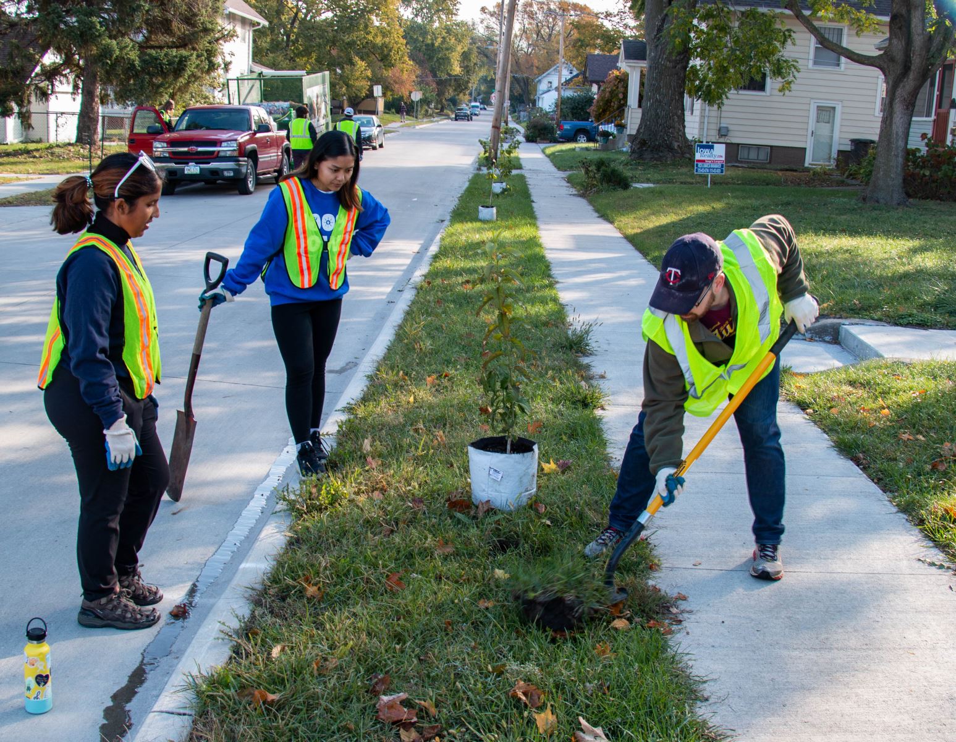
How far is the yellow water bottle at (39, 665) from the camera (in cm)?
289.1
